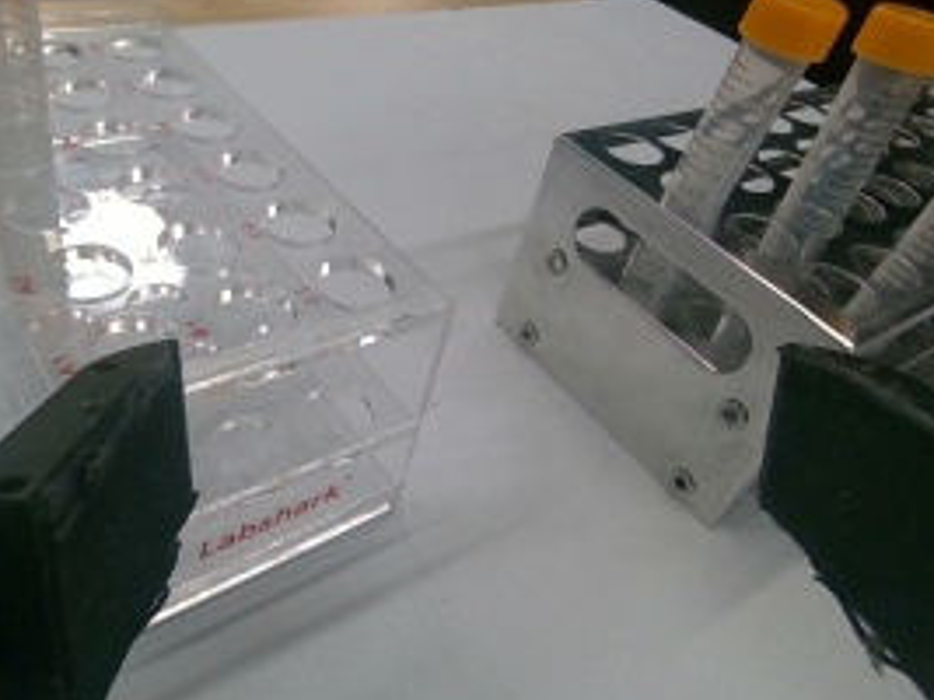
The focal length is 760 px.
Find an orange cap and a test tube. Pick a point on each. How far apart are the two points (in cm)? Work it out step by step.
Orange cap: pixel (792, 19), depth ≈ 17.1 cm
Test tube: pixel (907, 43), depth ≈ 17.4 cm
Difference across the image ≈ 2.9 cm
Depth difference = 17.4 - 17.1 = 0.3 cm
Distance = sqrt(difference across the image^2 + depth difference^2) = sqrt(2.9^2 + 0.3^2) = 2.9 cm
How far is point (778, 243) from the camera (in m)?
0.198
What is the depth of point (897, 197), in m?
0.232
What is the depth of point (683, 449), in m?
0.219
